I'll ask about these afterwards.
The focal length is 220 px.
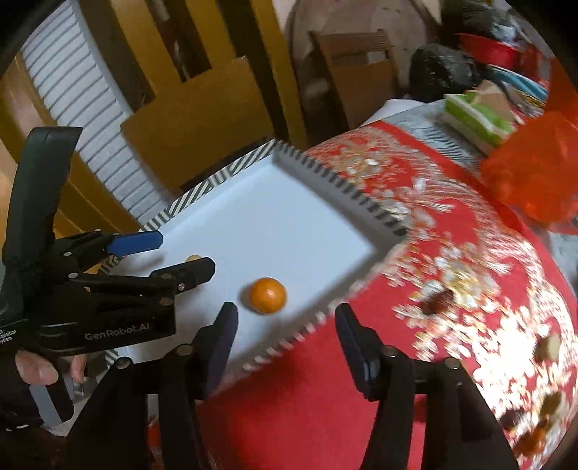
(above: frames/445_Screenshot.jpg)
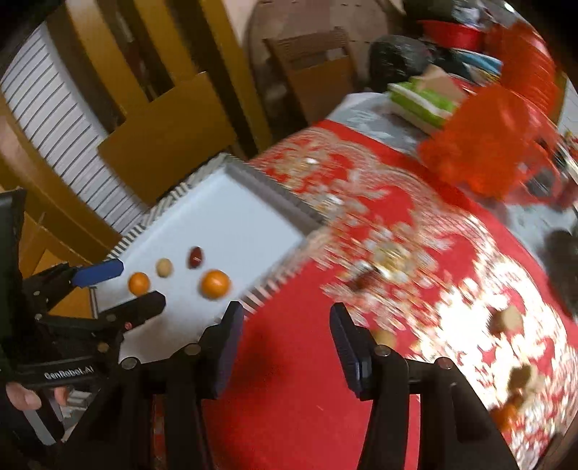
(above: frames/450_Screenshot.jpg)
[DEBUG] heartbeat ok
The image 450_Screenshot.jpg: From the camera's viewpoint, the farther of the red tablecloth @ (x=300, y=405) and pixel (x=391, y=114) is pixel (x=391, y=114).
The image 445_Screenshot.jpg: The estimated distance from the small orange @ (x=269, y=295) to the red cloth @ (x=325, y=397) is 0.10 m.
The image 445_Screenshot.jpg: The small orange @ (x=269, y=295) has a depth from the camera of 0.18 m.
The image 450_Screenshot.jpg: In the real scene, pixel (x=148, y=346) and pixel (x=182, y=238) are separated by 0.16 m, point to point.
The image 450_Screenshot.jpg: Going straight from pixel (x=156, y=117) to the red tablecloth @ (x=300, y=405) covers 0.72 m.
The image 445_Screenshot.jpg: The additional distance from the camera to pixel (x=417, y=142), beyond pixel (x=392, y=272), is 0.09 m.
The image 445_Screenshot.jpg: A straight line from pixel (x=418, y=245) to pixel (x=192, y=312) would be 0.25 m long.
